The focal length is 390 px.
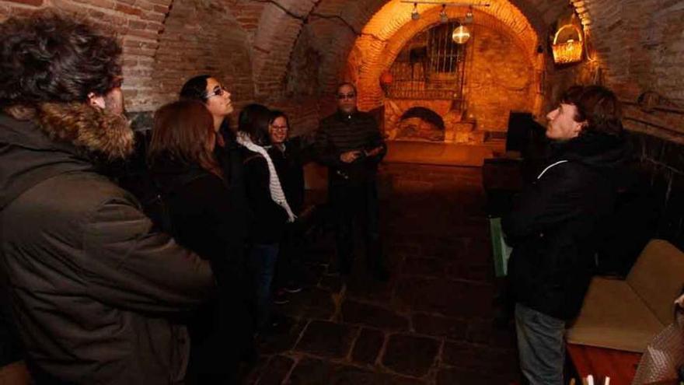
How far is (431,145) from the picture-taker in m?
12.7

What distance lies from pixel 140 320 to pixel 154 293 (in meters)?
0.15

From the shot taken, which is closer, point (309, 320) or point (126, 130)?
point (126, 130)

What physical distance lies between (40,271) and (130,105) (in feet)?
8.48

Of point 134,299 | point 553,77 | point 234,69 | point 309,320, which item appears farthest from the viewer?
point 553,77

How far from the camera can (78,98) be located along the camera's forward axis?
1201 mm

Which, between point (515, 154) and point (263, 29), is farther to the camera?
point (515, 154)

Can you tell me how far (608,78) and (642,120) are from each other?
98cm

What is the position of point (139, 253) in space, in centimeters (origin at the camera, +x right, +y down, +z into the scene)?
(-64, 19, 124)

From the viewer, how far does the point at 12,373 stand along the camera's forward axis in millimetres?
1734

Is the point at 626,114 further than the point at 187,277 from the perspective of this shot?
Yes

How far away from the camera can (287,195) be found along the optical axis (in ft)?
10.4

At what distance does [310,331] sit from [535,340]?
184 centimetres

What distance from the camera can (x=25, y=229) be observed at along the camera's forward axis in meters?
1.12

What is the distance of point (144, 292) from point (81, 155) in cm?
47

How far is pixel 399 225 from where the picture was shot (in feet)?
19.1

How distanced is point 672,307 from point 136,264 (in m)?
2.92

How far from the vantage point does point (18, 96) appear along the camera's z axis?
1143mm

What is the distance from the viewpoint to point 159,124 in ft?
6.62

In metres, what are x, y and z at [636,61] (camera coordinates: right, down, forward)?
(2.93, -1.31, 3.90)

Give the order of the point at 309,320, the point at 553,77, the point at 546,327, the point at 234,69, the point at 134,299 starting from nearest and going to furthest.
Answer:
1. the point at 134,299
2. the point at 546,327
3. the point at 309,320
4. the point at 234,69
5. the point at 553,77

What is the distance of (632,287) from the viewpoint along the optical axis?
2.85m

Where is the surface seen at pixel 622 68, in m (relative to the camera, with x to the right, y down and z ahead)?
(2.99, -1.31, 4.16)
